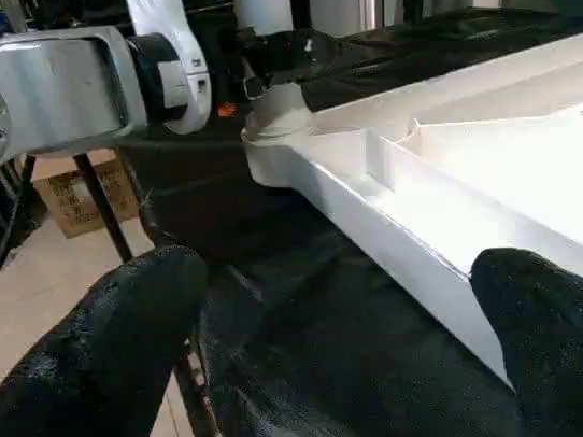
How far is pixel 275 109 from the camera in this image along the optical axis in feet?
0.879

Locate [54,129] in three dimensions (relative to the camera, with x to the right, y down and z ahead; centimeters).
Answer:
(-10.5, -3.9, 19.3)

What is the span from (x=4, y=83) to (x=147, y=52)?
0.063m

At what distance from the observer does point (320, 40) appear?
0.786ft

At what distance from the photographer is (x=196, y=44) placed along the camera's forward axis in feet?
0.715

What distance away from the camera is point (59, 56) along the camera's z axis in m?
0.190

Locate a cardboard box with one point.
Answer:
(68,194)

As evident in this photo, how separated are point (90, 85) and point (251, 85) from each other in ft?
0.265

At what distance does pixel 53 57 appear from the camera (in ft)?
0.618

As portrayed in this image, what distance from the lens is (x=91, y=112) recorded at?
0.202 meters

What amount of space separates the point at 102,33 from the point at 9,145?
0.066 m

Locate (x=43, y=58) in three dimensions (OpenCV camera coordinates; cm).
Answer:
(-10.5, -6.8, 18.6)

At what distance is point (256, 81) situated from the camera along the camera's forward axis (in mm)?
240

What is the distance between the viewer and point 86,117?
200mm

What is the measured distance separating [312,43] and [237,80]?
46mm
